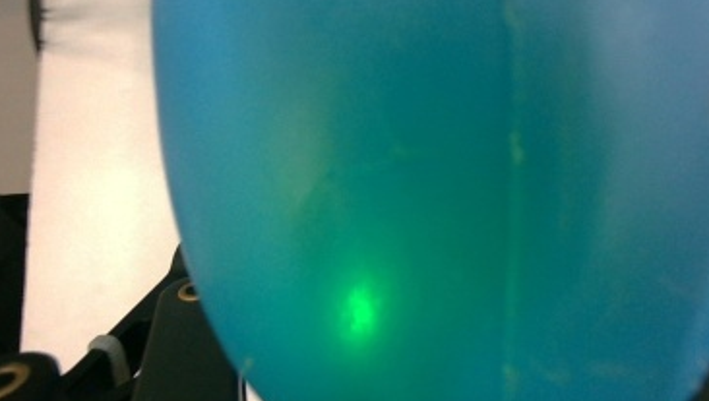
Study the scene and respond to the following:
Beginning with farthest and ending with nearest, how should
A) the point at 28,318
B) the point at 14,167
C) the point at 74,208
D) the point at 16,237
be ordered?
the point at 14,167 > the point at 16,237 > the point at 74,208 > the point at 28,318

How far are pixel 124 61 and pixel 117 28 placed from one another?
3.9 centimetres

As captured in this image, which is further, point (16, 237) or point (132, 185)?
point (16, 237)

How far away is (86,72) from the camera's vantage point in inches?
12.43

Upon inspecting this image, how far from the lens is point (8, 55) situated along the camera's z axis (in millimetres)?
1379

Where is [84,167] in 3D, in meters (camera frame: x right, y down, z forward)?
(-0.179, -0.022, 0.278)

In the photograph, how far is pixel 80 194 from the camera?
0.884 ft

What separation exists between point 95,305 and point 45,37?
23.3cm

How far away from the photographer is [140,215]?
263mm

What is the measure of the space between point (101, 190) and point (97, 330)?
89mm

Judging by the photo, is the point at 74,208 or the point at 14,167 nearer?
the point at 74,208

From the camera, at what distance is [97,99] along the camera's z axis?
0.999 feet

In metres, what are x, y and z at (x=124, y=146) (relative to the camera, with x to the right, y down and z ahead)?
(-0.157, -0.037, 0.287)

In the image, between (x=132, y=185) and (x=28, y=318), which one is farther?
(x=132, y=185)

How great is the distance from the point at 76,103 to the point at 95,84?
20 mm

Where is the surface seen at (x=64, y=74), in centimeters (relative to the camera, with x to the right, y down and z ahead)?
(-21.8, -9.5, 31.5)

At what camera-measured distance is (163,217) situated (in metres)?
0.263

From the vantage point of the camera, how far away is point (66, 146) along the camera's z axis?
286mm

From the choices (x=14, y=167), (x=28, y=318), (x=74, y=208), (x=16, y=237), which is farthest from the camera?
(x=14, y=167)

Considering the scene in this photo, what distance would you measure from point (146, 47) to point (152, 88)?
1.76 inches

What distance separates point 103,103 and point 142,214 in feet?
0.329

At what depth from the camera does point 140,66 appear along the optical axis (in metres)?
0.320

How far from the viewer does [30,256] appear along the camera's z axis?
0.250m
